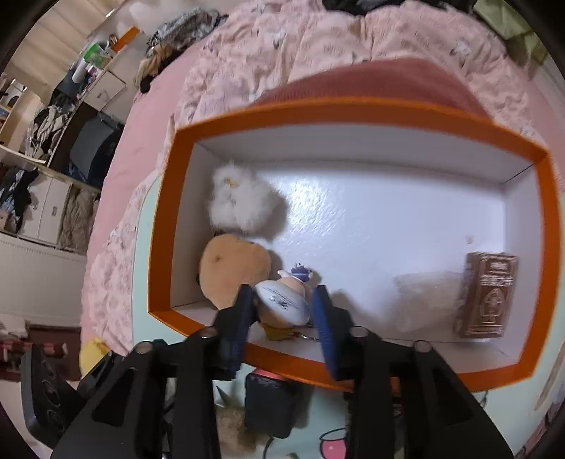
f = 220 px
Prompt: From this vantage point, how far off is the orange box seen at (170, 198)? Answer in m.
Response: 0.125 m

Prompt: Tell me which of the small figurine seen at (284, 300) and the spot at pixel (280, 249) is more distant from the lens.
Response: the spot at pixel (280, 249)

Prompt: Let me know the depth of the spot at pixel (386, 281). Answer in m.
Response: 0.121 m

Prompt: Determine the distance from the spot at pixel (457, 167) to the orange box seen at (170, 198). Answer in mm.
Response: 187 mm

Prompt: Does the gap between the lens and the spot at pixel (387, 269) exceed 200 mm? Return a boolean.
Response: false

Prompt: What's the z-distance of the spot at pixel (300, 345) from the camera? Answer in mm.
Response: 115 mm

